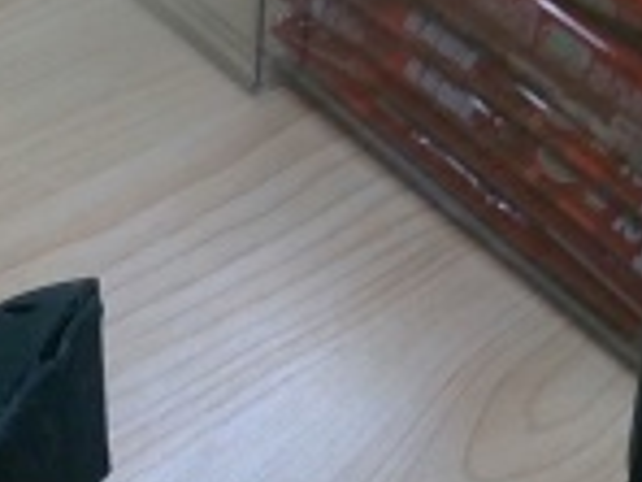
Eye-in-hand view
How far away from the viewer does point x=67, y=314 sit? Estimated at 9.3 centimeters.
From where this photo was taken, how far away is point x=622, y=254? Estimated at 21.8 centimeters.
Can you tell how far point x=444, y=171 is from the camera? Depth: 25.7 centimeters.
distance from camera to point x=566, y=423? The depth is 21.8 centimeters.
